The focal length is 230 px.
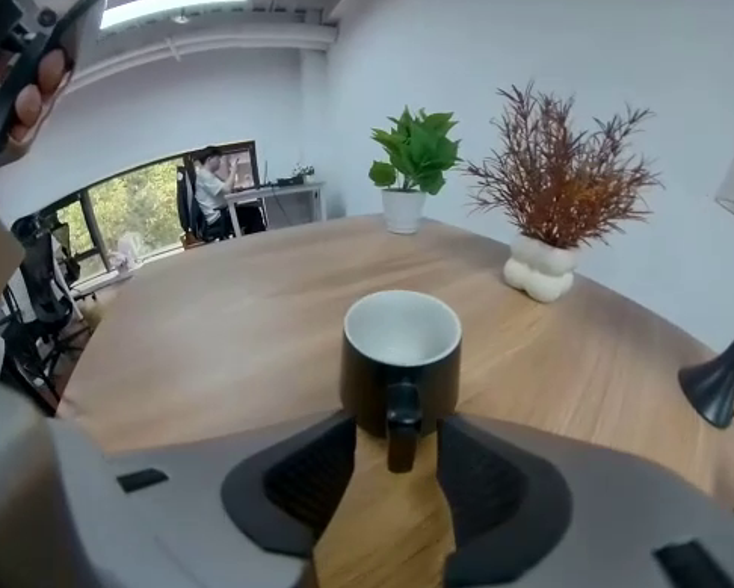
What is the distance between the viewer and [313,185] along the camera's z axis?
2.49m

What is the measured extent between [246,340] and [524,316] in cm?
32.7

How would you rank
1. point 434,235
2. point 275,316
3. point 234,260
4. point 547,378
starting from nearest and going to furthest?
point 547,378 < point 275,316 < point 234,260 < point 434,235

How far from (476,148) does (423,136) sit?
808mm

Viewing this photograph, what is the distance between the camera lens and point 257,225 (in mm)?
2904

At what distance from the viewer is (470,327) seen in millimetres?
234

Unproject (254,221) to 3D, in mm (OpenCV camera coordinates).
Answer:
(-1504, -960, 2857)

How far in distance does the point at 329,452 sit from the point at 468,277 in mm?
322

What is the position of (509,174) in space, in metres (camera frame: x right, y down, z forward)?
(0.184, -0.161, 0.247)

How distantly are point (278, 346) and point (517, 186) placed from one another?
1.118 ft

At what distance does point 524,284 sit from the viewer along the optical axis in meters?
0.28

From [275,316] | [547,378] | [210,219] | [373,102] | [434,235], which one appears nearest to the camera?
[547,378]

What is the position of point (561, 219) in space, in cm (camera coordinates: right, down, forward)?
(23.0, -9.2, 21.0)

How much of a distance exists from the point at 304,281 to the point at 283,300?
0.174 ft

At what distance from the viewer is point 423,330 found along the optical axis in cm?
15.2

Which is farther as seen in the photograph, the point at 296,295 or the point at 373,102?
the point at 373,102

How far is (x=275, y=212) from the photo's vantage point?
9.896 ft

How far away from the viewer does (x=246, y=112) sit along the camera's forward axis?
252.3cm

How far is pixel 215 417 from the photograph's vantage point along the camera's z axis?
15.3cm

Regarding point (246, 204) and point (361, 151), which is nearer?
point (361, 151)

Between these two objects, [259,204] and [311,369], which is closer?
[311,369]

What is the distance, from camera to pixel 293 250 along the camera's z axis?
46.1 cm

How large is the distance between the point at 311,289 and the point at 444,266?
22.0 cm
